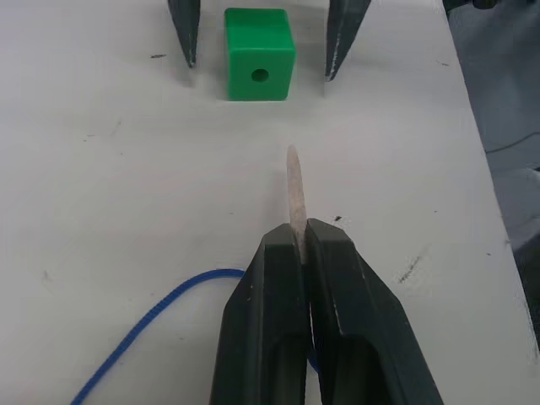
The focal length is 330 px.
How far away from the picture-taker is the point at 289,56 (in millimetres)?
135

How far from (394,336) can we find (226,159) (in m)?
0.095

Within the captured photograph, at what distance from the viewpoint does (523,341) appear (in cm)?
10.9

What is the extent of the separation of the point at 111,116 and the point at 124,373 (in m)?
0.102

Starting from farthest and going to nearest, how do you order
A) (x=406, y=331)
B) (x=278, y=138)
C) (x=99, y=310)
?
(x=278, y=138)
(x=99, y=310)
(x=406, y=331)

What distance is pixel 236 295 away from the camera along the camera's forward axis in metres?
0.070

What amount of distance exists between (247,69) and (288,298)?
10.6cm

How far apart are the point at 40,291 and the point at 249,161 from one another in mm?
85

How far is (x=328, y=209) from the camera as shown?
0.126 metres

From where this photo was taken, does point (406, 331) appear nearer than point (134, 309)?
Yes

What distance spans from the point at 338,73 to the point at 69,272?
0.475ft

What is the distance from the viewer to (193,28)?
14.3cm

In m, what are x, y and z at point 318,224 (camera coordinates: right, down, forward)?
(0.014, 0.007, 0.093)

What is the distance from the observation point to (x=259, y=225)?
12.1 centimetres

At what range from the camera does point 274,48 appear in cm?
13.3

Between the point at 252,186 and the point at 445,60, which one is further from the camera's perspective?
the point at 445,60

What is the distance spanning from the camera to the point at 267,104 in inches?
6.02

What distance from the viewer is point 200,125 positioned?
14.4 centimetres

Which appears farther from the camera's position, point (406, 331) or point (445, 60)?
point (445, 60)

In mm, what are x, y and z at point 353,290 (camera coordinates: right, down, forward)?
(17, 17, 65)

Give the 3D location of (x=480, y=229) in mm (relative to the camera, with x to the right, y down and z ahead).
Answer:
(83, 11, 129)

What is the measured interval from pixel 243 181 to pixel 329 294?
2.90 inches

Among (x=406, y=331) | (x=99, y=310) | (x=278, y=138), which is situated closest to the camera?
(x=406, y=331)
